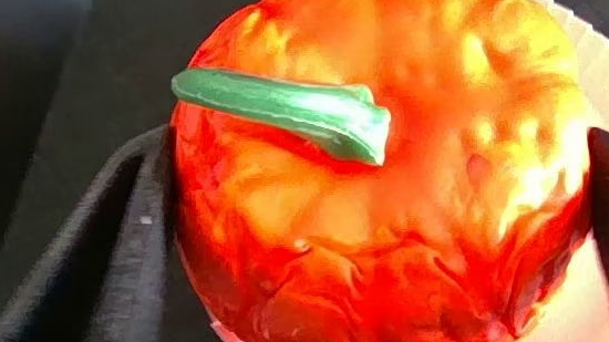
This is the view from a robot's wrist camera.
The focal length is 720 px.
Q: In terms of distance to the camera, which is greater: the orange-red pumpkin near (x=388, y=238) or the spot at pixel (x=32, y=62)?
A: spot at pixel (x=32, y=62)
